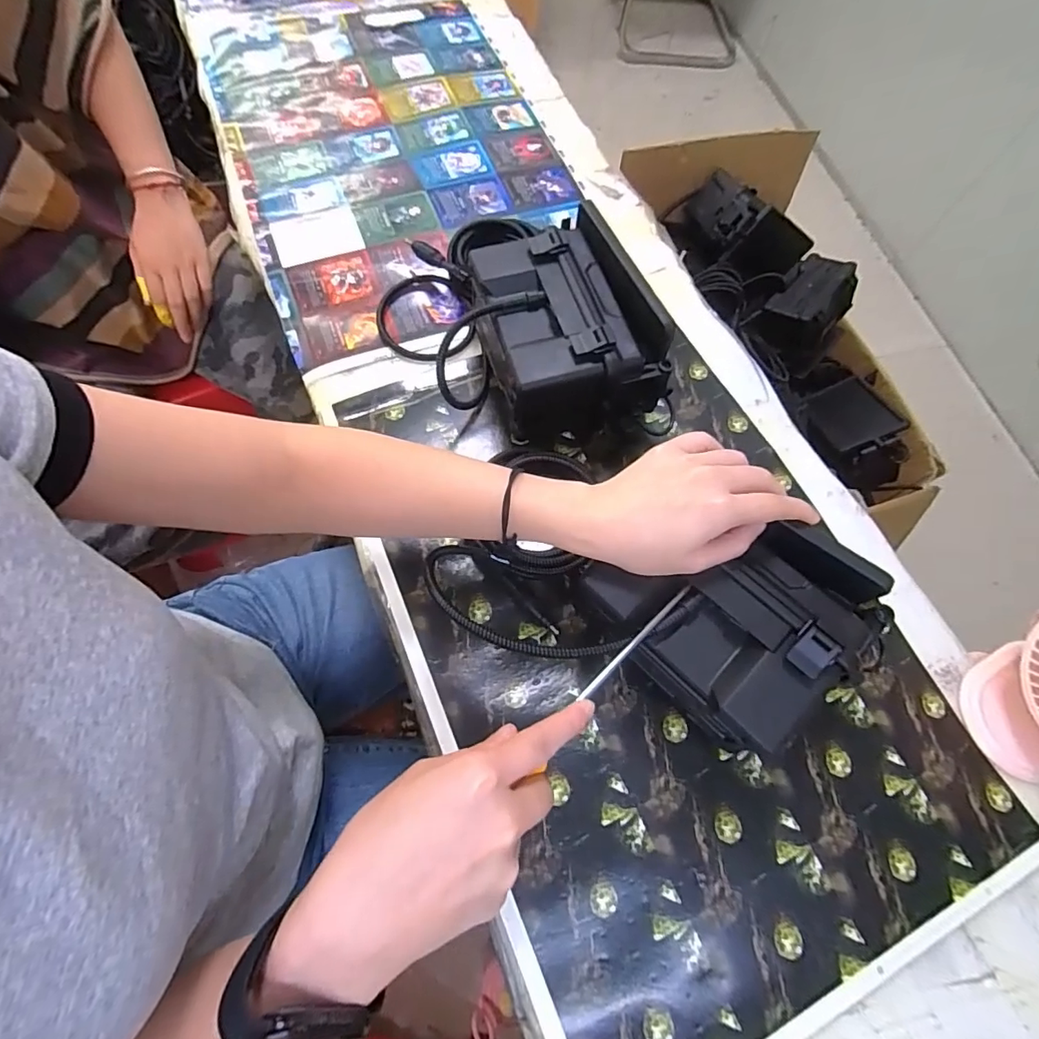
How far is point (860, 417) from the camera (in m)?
0.898
